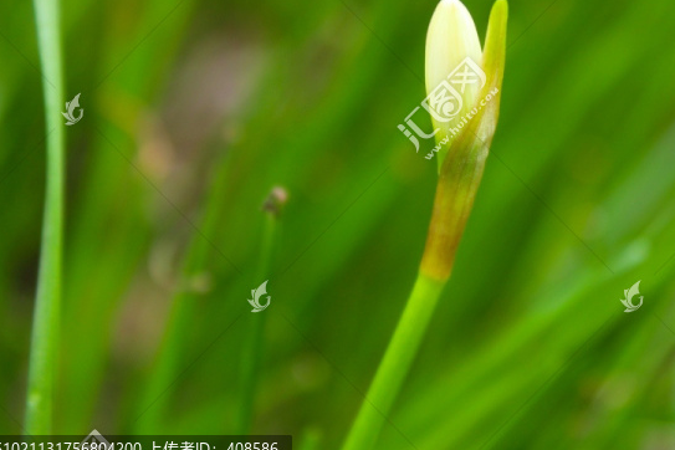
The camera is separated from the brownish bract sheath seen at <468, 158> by 5.8 inches.
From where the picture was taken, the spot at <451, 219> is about 5.9 inches away.
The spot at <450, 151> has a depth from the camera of 5.8 inches.
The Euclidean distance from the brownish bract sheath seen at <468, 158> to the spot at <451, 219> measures 0.3 inches.
